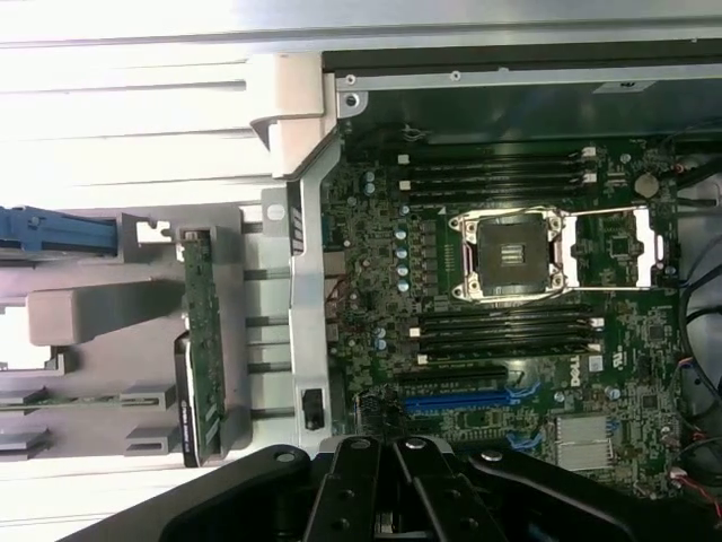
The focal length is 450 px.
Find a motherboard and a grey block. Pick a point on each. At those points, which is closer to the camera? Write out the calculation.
Motherboard: at (502, 281), depth ≈ 36.1 cm
Grey block: at (65, 316), depth ≈ 22.8 cm
Compare the depths: 22.8 < 36.1
Closer: grey block
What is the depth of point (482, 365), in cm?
36.4
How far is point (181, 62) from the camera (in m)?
0.368
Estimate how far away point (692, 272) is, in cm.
34.1
